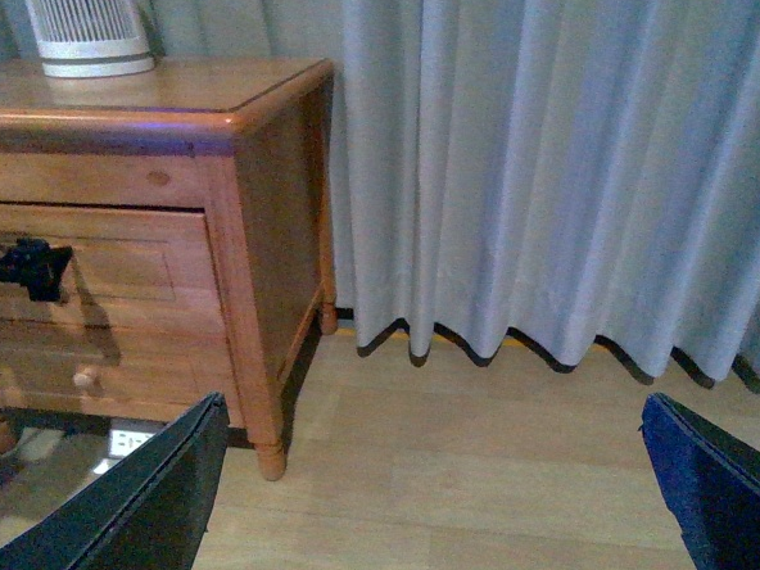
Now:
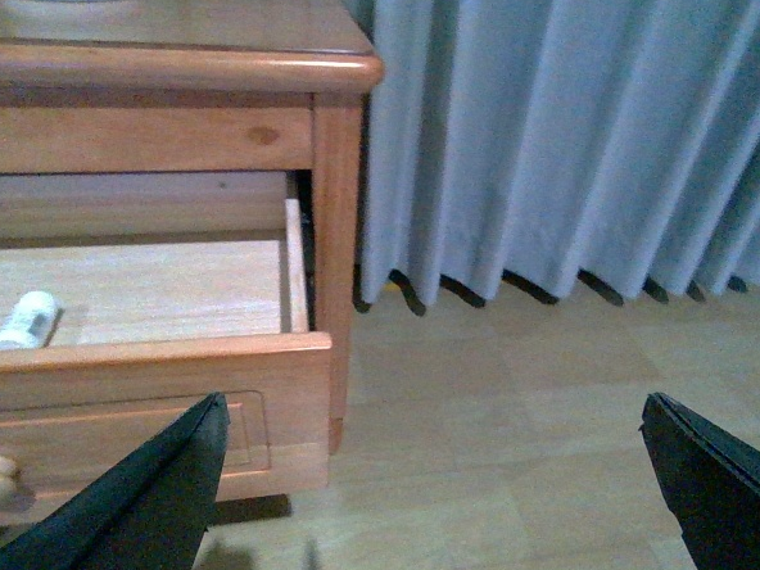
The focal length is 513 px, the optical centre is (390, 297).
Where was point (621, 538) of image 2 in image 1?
out of view
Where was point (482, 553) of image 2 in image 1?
out of view
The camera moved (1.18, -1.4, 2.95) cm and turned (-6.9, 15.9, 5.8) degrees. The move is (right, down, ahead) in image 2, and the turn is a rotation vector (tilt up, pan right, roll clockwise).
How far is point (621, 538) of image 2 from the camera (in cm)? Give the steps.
Same point in image 1: out of view, so can't triangulate
Depth ≈ 65.1 cm
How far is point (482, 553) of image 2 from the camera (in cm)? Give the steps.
Same point in image 1: out of view, so can't triangulate
Depth ≈ 61.7 cm
